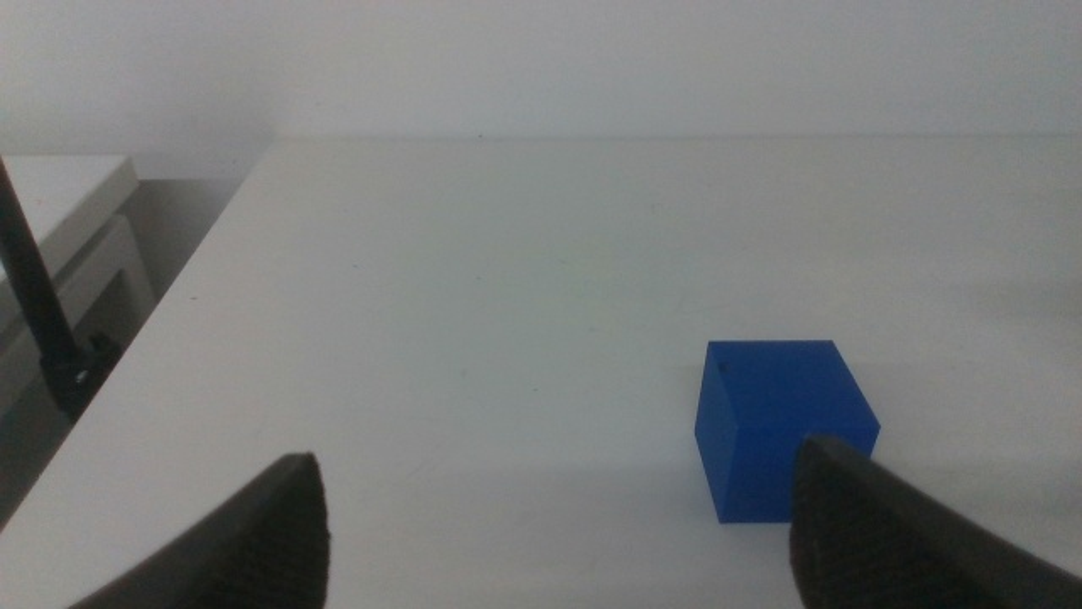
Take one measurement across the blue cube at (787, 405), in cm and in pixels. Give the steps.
Real size: about 6.8 cm
Endpoints: (787, 340), (787, 520)
Size in pixels = 520 - 340 = 180 px
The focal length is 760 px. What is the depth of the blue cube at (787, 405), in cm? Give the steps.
Depth = focal length * real size / size in pixels = 760 * 6.8 / 180 = 28.7 cm
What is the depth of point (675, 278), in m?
0.44
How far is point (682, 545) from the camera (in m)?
0.28
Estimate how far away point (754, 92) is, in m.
0.60
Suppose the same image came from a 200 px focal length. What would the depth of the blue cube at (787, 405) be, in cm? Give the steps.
Depth = focal length * real size / size in pixels = 200 * 6.8 / 180 = 7.6 cm
